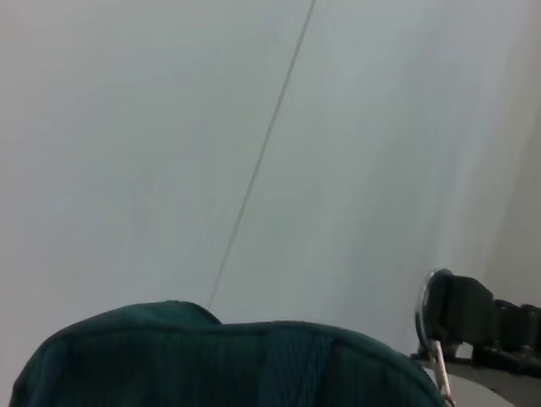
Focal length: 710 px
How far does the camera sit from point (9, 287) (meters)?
It's about 0.467 m away.
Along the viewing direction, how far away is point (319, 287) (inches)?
Depth: 33.2 in.
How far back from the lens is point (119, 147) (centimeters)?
51.2 cm from the camera.
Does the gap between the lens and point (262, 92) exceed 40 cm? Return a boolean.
true
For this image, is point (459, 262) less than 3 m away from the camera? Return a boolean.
true
